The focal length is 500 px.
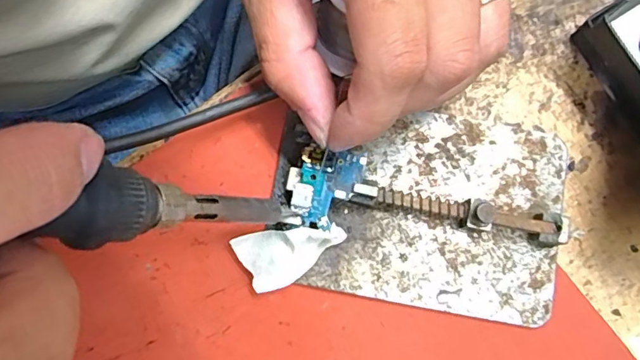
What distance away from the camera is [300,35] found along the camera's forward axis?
173 millimetres

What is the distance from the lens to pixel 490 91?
0.739 ft

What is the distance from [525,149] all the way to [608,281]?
0.065m

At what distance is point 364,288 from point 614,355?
4.01 inches

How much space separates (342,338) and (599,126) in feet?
0.472

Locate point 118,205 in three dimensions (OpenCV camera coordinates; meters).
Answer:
(-0.050, 0.006, 0.126)

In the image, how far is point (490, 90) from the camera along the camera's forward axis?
0.225 m

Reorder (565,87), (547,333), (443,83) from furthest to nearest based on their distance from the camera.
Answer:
(565,87)
(547,333)
(443,83)

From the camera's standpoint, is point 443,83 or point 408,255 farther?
point 408,255

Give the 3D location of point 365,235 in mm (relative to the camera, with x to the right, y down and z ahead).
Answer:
(19, 23, 205)

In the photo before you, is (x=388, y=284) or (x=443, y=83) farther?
(x=388, y=284)

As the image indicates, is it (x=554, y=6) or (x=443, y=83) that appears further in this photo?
(x=554, y=6)

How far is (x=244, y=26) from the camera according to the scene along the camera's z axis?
1.235 feet

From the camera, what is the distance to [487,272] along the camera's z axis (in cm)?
20.3

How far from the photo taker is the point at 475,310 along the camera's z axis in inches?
7.90

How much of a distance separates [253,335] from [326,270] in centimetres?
3.9

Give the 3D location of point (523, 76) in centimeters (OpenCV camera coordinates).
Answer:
(9.2, -4.7, 22.7)

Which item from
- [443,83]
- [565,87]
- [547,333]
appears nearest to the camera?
[443,83]

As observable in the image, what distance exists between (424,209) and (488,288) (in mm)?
41

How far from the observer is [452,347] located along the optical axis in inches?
7.91

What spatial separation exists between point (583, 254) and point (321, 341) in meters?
0.115

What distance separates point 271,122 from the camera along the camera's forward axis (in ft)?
0.708

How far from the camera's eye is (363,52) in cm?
14.7
